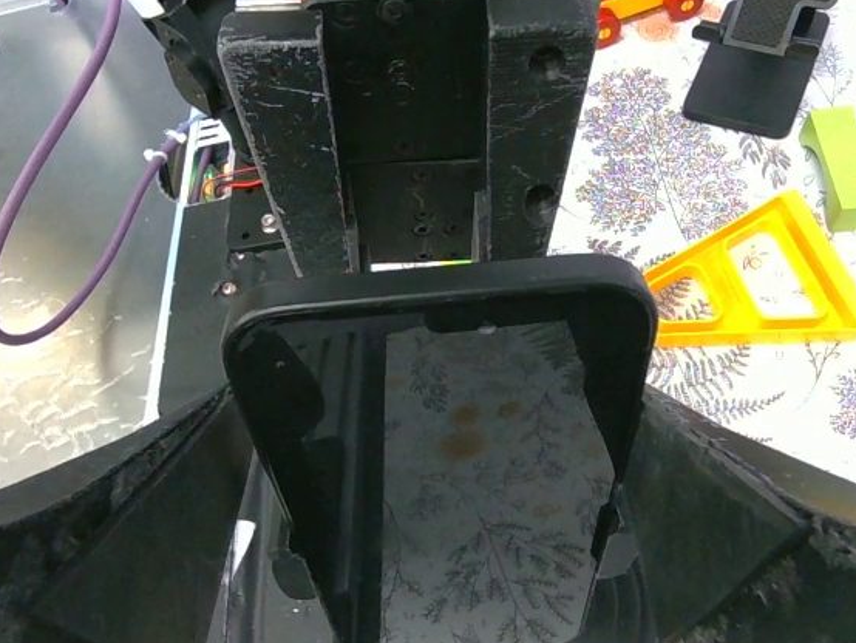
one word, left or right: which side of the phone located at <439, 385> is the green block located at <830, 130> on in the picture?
right
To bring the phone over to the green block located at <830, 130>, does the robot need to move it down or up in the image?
up
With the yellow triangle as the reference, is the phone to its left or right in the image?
left
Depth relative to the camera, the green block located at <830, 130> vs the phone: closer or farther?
farther
